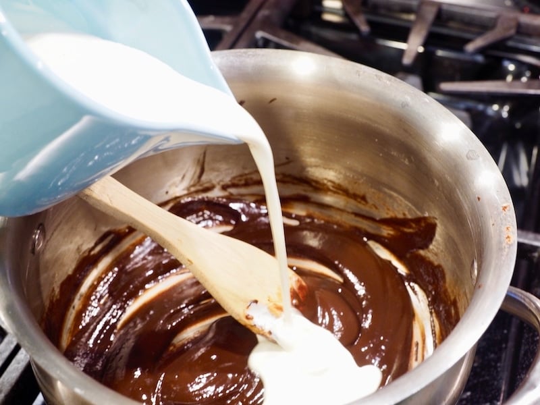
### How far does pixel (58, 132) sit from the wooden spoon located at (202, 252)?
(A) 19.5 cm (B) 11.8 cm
(B) 11.8 cm

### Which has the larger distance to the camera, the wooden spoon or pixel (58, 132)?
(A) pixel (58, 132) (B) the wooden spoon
(B) the wooden spoon

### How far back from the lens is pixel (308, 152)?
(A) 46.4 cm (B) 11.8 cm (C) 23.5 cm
(A) 46.4 cm

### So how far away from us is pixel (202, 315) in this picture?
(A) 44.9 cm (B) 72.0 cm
(A) 44.9 cm

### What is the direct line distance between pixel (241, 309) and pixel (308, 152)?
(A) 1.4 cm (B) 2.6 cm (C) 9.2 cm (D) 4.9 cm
(C) 9.2 cm

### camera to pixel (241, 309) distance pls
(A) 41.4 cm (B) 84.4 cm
(A) 41.4 cm

